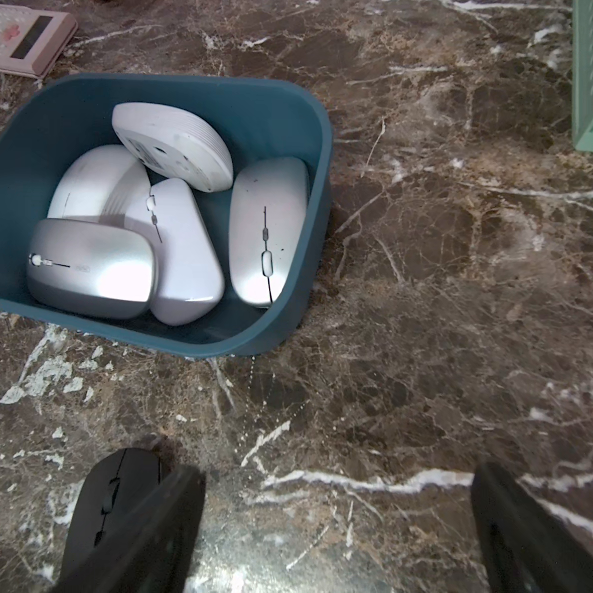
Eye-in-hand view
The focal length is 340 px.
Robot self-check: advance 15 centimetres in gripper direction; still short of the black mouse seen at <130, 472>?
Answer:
Nope
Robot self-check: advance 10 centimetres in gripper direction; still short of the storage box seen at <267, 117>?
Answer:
Yep
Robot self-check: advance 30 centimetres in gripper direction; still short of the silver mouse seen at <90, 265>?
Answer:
Nope
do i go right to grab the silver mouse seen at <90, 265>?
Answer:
Nope
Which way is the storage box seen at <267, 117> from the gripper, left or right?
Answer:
Easy: left.
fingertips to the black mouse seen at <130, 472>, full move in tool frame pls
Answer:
Using the gripper's own axes, the move from the fingertips to the black mouse seen at <130, 472> is 12.1 centimetres left, 9.0 centimetres down and 7.1 centimetres forward.
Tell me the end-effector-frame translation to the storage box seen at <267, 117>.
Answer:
Using the gripper's own axes, the move from the fingertips to the storage box seen at <267, 117> is 4.7 centimetres left, 8.5 centimetres up and 19.5 centimetres forward.
